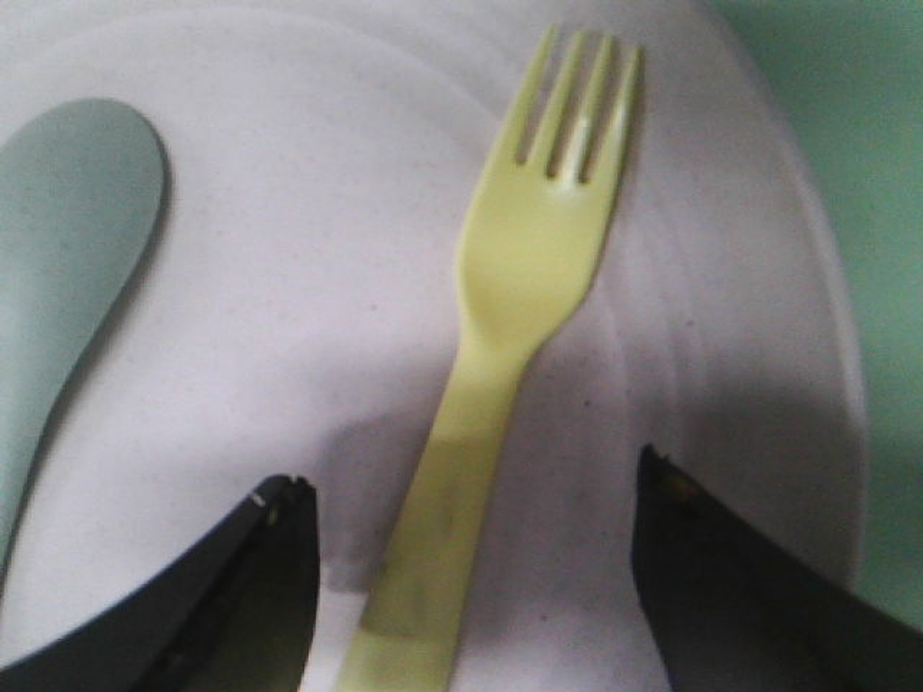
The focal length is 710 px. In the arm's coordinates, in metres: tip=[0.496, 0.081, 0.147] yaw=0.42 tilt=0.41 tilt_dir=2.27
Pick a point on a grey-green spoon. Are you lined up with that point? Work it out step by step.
Grey-green spoon: at (81, 172)
Where the gripper would land: (484, 504)
Offset right in the image: about -0.072 m
Offset up in the image: about 0.064 m
Image right, in the arm's axes = (cos(yaw), sin(yaw)) = (cos(0.42), sin(0.42)) = (0.913, 0.408)
Image up, in the arm's axes = (-sin(yaw), cos(yaw)) = (-0.408, 0.913)
Move = offset right * image right + offset up * image up = -0.072 * (0.913, 0.408) + 0.064 * (-0.408, 0.913) = (-0.092, 0.029) m
New position = tip + move = (0.496, 0.081) + (-0.092, 0.029) = (0.404, 0.110) m
Length of the move = sqrt((-0.092)^2 + 0.029^2) = 0.096 m
Lined up (within 0.02 m)? 0.096 >= 0.02, so no
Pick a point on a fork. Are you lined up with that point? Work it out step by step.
Fork: at (537, 224)
Where the gripper would land: (484, 504)
Offset right in the image: about 0.011 m
Offset up in the image: about 0.052 m
Image right, in the arm's axes = (cos(yaw), sin(yaw)) = (cos(0.42), sin(0.42)) = (0.913, 0.408)
Image up, in the arm's axes = (-sin(yaw), cos(yaw)) = (-0.408, 0.913)
Move = offset right * image right + offset up * image up = 0.011 * (0.913, 0.408) + 0.052 * (-0.408, 0.913) = (-0.011, 0.052) m
New position = tip + move = (0.496, 0.081) + (-0.011, 0.052) = (0.485, 0.133) m
Length of the move = sqrt((-0.011)^2 + 0.052^2) = 0.053 m
Lined up (within 0.02 m)? 0.053 >= 0.02, so no
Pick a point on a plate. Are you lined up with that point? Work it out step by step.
Plate: at (280, 342)
Where the gripper would land: (484, 504)
Offset right in the image: about -0.041 m
Offset up in the image: about 0.031 m
Image right, in the arm's axes = (cos(yaw), sin(yaw)) = (cos(0.42), sin(0.42)) = (0.913, 0.408)
Image up, in the arm's axes = (-sin(yaw), cos(yaw)) = (-0.408, 0.913)
Move = offset right * image right + offset up * image up = -0.041 * (0.913, 0.408) + 0.031 * (-0.408, 0.913) = (-0.050, 0.012) m
New position = tip + move = (0.496, 0.081) + (-0.050, 0.012) = (0.446, 0.093) m
Length of the move = sqrt((-0.050)^2 + 0.012^2) = 0.051 m
Lined up (within 0.02 m)? 0.051 >= 0.02, so no
